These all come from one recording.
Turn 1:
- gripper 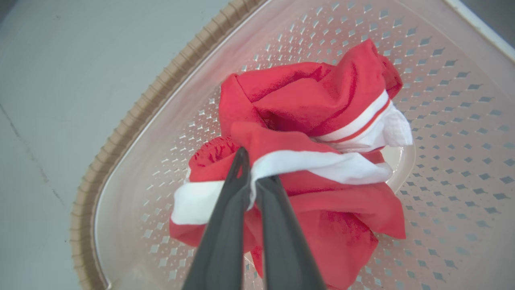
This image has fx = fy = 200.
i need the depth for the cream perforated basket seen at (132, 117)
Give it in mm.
115 millimeters
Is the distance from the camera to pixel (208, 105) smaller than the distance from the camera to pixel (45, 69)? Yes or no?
yes
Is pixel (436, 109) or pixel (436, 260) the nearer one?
pixel (436, 260)
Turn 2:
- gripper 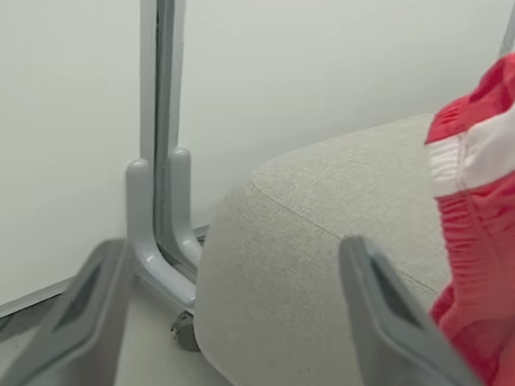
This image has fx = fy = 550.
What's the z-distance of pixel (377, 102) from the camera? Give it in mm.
1192 millimeters
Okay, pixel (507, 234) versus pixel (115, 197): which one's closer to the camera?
pixel (507, 234)
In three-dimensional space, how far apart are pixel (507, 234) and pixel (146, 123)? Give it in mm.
682 millimeters
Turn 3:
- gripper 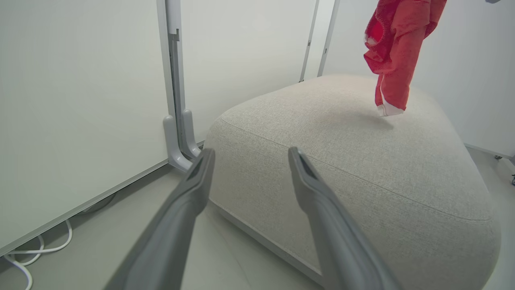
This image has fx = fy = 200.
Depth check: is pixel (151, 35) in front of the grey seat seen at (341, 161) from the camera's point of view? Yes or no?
no
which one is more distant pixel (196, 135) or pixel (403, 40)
pixel (196, 135)
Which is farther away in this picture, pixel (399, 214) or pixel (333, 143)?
pixel (333, 143)
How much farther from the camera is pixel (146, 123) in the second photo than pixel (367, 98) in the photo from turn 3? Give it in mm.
259 millimeters
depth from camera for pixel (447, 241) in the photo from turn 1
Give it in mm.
140 millimeters
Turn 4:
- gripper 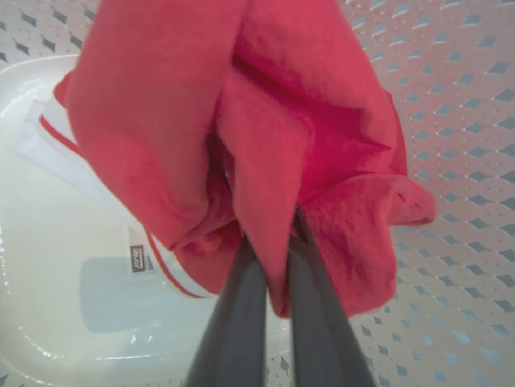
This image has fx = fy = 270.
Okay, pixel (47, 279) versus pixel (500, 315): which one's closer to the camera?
pixel (500, 315)
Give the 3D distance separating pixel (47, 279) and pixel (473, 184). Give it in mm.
232 millimeters
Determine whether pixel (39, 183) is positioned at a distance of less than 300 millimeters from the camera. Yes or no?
yes
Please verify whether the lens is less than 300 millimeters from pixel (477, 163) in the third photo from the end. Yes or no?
yes
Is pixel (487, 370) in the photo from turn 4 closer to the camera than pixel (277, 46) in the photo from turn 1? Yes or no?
yes
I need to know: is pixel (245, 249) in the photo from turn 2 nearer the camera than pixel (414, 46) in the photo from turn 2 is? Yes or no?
yes
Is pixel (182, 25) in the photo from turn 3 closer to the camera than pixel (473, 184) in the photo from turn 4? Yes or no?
no
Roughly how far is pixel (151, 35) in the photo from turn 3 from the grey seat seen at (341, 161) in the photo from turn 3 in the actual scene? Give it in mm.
569 millimeters
